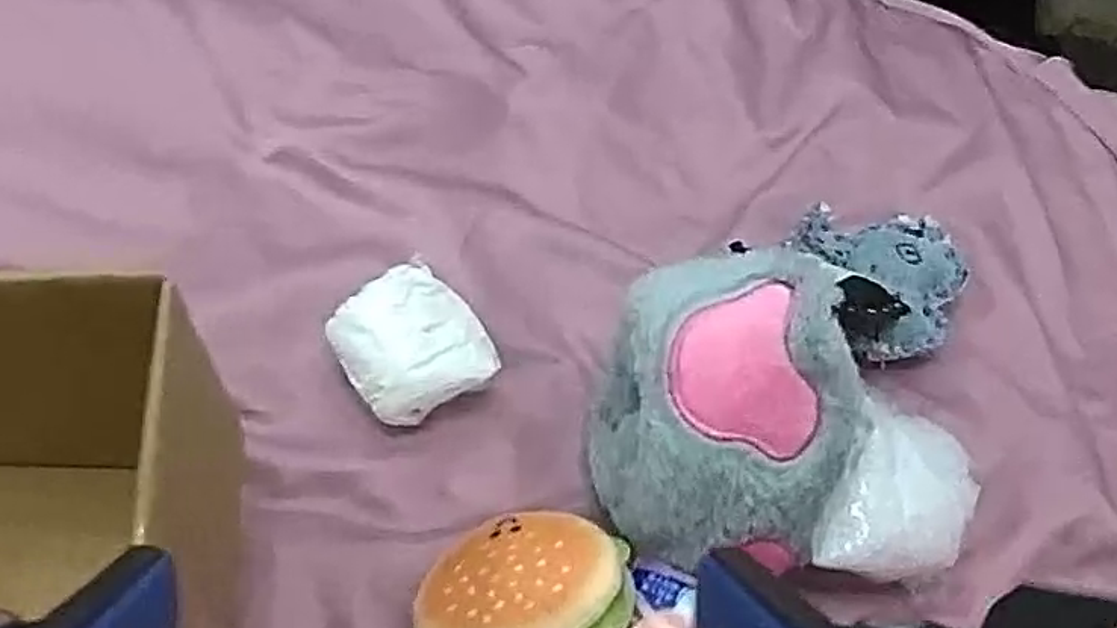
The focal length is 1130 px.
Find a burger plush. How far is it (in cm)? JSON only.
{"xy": [524, 603], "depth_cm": 28.0}
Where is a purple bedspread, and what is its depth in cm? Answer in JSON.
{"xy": [264, 50], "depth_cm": 44.1}
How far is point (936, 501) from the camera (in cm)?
30.3
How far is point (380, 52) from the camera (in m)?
0.445
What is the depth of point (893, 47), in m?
0.466
